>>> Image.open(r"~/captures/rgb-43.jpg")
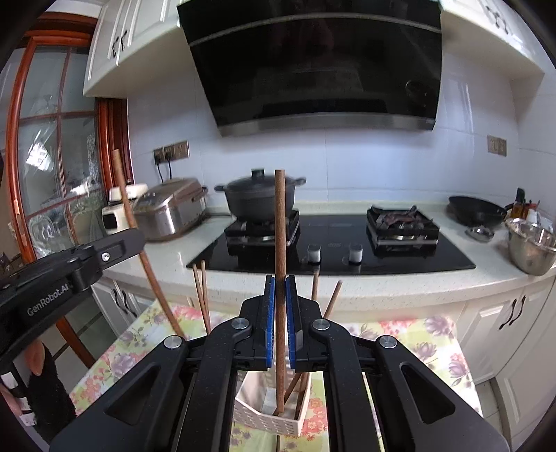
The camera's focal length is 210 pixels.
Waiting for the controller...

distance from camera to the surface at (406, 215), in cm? approx. 62.8 centimetres
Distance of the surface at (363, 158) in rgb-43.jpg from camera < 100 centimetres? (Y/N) Y
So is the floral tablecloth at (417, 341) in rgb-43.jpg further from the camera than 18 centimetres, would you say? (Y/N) Y
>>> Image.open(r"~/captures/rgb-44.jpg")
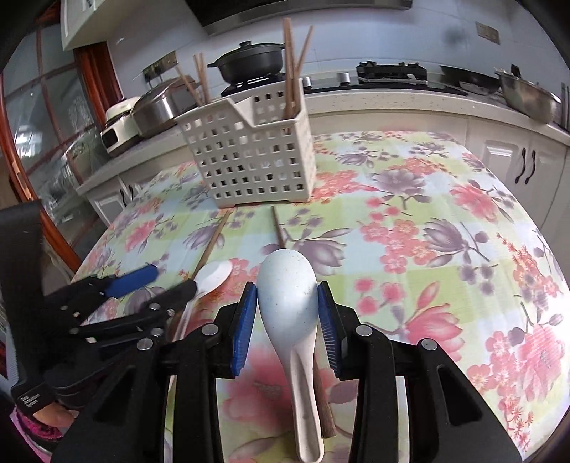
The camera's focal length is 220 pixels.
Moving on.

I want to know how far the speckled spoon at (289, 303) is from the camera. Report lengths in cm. approx. 11.1 centimetres
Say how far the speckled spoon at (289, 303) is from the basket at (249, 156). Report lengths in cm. approx. 19.2 centimetres
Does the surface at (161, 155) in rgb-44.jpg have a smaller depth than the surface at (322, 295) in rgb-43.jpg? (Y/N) N
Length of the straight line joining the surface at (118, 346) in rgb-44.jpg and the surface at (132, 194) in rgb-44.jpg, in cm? approx. 82.6 centimetres
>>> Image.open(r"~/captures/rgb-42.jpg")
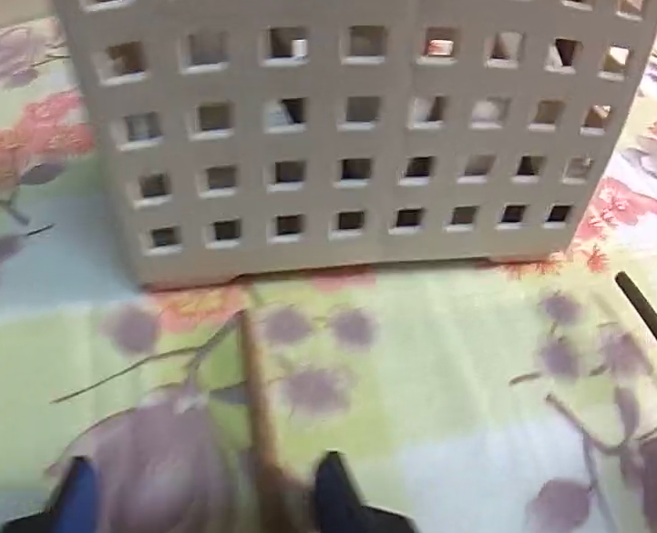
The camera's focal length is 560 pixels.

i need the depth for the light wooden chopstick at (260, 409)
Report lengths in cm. approx. 14.2 centimetres
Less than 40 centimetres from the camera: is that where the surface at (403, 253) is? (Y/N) Y
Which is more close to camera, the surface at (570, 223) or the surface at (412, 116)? the surface at (412, 116)
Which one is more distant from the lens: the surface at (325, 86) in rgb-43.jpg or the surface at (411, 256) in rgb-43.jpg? the surface at (325, 86) in rgb-43.jpg
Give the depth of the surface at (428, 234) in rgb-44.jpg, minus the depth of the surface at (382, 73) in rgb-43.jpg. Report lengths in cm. -34.0 centimetres
